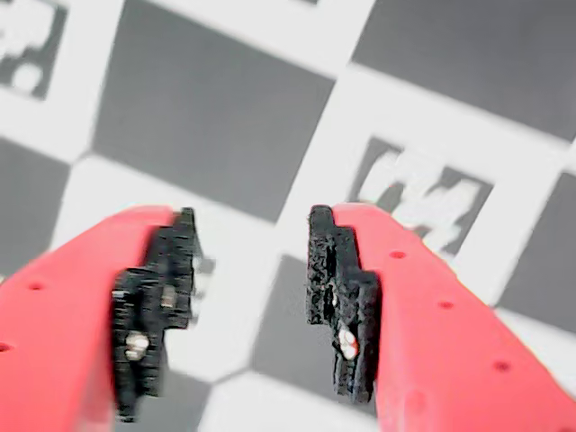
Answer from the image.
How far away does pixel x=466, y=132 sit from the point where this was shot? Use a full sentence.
From the look of it, pixel x=466, y=132 is 29.4 cm from the camera.
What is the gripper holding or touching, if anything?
The gripper isn't holding anything; there is an open gap between its fingers.
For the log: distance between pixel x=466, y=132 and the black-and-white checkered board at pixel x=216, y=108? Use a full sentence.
A straight line from pixel x=466, y=132 to the black-and-white checkered board at pixel x=216, y=108 would be 12.8 cm long.
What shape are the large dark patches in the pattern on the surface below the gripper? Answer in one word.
Square
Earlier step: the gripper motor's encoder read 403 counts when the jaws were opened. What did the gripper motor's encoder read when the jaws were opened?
403 counts
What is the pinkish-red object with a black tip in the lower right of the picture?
It is one of the gripper's fingers, with a black pad at its tip.
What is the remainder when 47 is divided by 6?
The remainder is 5
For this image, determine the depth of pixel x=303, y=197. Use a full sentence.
From where the picture was taken, pixel x=303, y=197 is about 31.4 cm away.
